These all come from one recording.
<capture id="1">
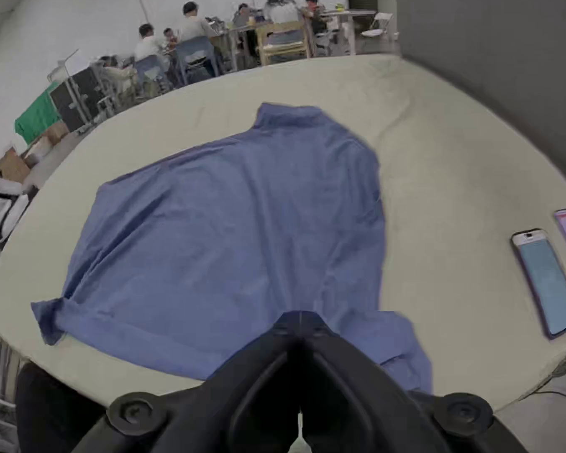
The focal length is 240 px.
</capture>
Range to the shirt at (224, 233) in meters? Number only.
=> 0.352
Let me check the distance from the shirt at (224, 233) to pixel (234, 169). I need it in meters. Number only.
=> 0.159
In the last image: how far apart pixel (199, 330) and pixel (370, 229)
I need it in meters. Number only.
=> 0.254
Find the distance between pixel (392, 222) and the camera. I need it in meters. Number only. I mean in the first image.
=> 0.307
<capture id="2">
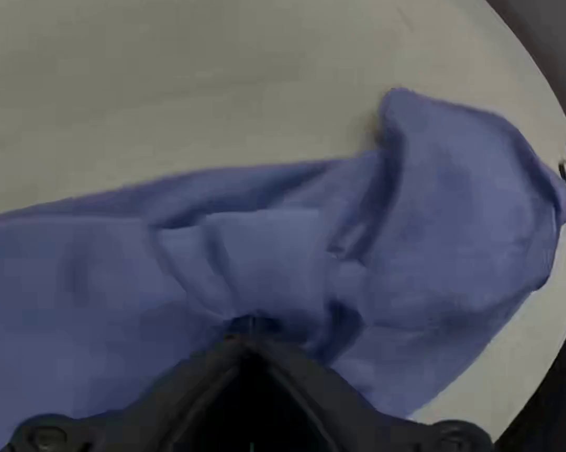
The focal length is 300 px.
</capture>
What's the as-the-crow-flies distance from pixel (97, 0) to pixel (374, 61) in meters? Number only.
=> 0.239
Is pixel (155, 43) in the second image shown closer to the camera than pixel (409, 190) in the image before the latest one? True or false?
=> True
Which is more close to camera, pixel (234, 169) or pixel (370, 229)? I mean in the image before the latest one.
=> pixel (370, 229)
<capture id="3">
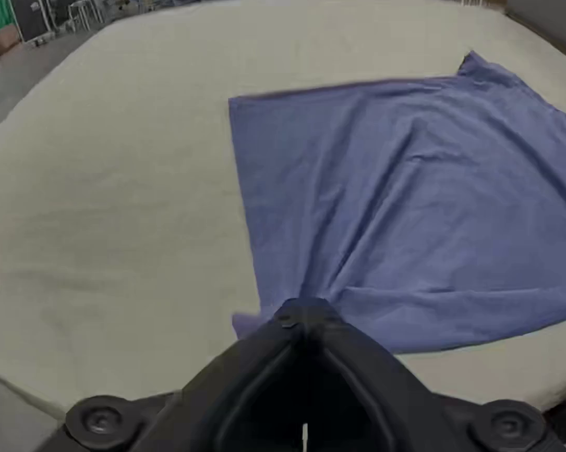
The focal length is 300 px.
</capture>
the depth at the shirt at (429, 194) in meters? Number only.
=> 0.337
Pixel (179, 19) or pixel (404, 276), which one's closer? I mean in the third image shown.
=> pixel (404, 276)
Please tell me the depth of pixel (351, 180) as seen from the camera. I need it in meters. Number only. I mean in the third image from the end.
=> 0.370
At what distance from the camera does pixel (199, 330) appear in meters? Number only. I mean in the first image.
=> 0.261
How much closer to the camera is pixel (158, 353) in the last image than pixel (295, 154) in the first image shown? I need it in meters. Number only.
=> 0.183
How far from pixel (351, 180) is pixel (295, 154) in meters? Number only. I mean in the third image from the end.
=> 0.132
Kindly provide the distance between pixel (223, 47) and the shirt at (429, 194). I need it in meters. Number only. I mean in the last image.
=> 0.634
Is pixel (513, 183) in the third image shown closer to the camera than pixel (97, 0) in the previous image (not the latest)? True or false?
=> False
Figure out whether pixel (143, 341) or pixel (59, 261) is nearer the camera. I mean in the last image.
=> pixel (143, 341)
